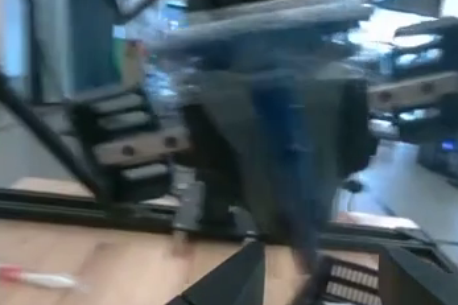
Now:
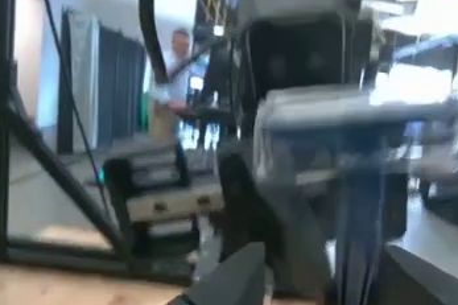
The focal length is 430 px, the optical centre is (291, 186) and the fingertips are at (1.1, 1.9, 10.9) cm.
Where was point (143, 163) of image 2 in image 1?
[109, 107]
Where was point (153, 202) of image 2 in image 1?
[122, 146]
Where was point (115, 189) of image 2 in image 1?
[82, 134]
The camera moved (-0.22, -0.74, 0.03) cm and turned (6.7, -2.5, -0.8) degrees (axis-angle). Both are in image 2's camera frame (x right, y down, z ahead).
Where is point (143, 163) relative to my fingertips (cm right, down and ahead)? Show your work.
In image 1: (109, 107)
Lens distortion: small
With the camera's turn undone = (109, 107) rotated by (-6.7, 2.5, 0.8) degrees = (134, 157)
Shift in x = 134 - 143 = -9 px, too small to triangulate
Depth by eye ≈ 19.3 cm
Right of the camera = (x - centre x) × depth / focal length = (143 - 291) × 19.3 / 430 = -6.6 cm
Down from the camera = (y - centre y) × depth / focal length = (163 - 186) × 19.3 / 430 = -1.0 cm
Offset = (right, down, depth) - fingertips = (-6.6, -1.0, 19.3) - (1.1, 1.9, 10.9) = (-7.7, -2.9, 8.4) cm
Between the fingers? no
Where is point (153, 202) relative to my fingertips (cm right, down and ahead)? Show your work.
In image 1: (122, 146)
Lens distortion: small
With the camera's turn undone = (122, 146) rotated by (-6.7, 2.5, 0.8) degrees = (144, 194)
Shift in x = 144 - 153 = -9 px, too small to triangulate
Depth by eye ≈ 19.2 cm
Right of the camera = (x - centre x) × depth / focal length = (153 - 291) × 19.2 / 430 = -6.2 cm
Down from the camera = (y - centre y) × depth / focal length = (202 - 186) × 19.2 / 430 = 0.7 cm
Offset = (right, down, depth) - fingertips = (-6.2, 0.7, 19.2) - (1.1, 1.9, 10.9) = (-7.3, -1.2, 8.3) cm
Between the fingers? no
